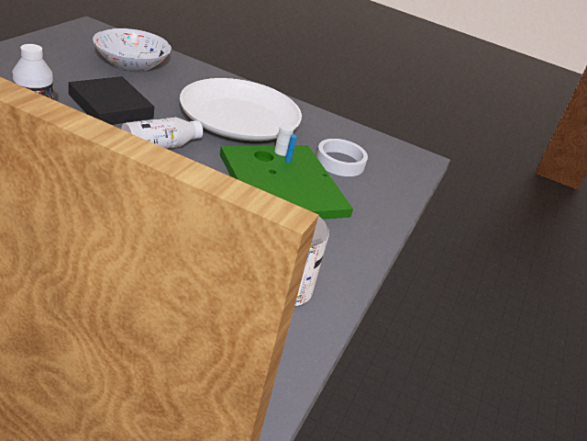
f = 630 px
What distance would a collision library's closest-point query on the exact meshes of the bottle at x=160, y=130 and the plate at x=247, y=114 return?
1cm.
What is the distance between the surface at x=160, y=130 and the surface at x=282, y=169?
21cm.
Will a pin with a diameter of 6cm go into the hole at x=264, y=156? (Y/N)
N.
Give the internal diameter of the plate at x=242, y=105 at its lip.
22cm.
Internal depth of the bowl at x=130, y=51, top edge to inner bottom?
4cm.
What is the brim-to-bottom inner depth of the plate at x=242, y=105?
3cm.
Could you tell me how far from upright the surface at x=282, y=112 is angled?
61 deg.
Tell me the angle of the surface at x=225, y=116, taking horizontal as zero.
0 deg.
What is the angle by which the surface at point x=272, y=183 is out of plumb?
90 deg.
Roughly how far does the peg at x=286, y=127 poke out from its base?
5cm.
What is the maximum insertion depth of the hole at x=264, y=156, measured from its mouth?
1cm.
